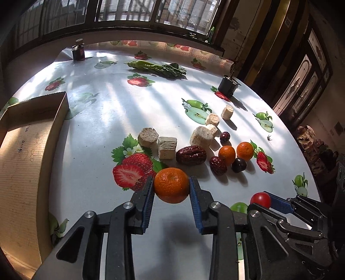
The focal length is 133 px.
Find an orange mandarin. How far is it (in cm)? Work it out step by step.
Location: (171, 185)
Opposite edges: (154, 185), (189, 185)
Span in the image = 189 - 154 = 35 px
Actual span ≈ 3.1 cm
Depth = focal length × actual span / span in the image = 133 × 3.1 / 35 = 11.8 cm
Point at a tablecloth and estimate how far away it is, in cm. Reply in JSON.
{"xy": [107, 107], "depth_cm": 22.2}
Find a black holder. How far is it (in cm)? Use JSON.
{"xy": [227, 86], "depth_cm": 37.7}
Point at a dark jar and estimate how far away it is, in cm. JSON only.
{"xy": [77, 51], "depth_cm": 34.0}
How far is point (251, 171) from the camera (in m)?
0.215
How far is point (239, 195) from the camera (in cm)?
17.8
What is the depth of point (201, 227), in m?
0.067
